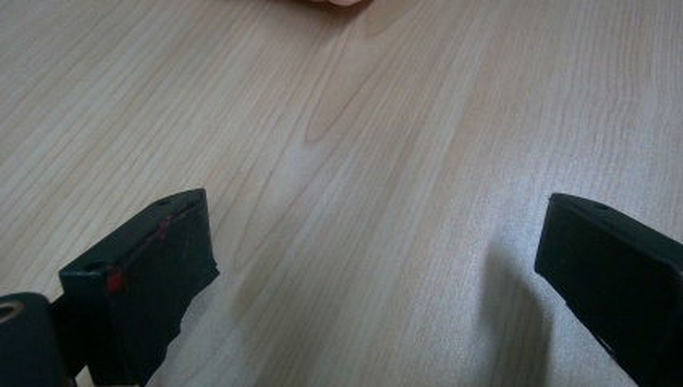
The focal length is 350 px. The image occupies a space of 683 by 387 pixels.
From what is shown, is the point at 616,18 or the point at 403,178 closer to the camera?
the point at 403,178

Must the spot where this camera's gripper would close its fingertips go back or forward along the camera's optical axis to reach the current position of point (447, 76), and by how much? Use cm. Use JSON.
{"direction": "forward", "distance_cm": 2.4}

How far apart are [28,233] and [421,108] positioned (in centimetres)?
14.7

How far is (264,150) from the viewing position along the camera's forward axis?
12.8cm

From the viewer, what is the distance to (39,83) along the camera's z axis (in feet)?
0.504

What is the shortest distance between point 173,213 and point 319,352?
0.055 metres

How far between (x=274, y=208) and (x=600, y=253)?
0.089m

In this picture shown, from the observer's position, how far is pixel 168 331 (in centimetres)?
7.2

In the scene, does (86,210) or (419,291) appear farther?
(86,210)

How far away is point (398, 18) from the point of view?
154 mm

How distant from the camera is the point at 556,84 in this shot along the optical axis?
0.431 ft

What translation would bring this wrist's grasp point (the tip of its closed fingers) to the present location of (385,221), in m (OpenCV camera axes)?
(0.005, 0.001, 0.000)

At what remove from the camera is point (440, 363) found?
95 mm

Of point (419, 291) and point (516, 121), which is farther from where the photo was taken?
point (516, 121)

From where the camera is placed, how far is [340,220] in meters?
0.114

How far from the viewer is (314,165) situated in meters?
0.124

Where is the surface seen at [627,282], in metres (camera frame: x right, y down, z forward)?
(0.053, 0.017, 0.065)

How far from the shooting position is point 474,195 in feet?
0.376

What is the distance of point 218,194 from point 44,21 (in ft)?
0.474

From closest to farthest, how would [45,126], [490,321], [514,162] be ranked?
[490,321] < [514,162] < [45,126]

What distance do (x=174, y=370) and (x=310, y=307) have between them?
0.137 ft

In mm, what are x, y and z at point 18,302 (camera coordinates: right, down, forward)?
(-52, 17, 56)

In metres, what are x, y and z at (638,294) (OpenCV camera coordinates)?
(0.054, 0.018, 0.063)

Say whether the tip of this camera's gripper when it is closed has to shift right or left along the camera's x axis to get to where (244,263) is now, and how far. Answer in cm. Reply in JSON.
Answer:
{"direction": "left", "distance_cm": 4.0}

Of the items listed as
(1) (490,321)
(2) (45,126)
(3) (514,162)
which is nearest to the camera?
(1) (490,321)

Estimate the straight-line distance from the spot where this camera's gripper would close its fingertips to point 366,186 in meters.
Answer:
0.012

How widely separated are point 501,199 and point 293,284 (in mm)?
72
